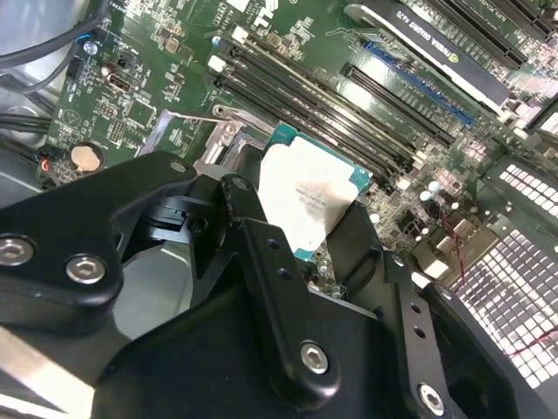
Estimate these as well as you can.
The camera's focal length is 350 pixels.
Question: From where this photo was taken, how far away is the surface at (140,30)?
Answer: Close to 21 cm.

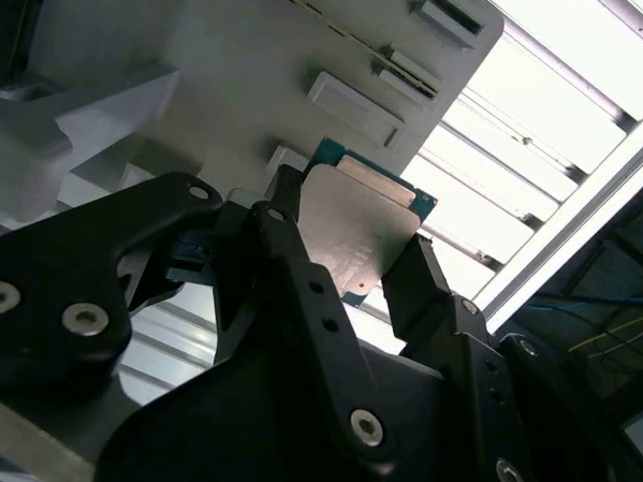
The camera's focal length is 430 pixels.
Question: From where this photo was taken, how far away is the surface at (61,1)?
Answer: Close to 22 cm.

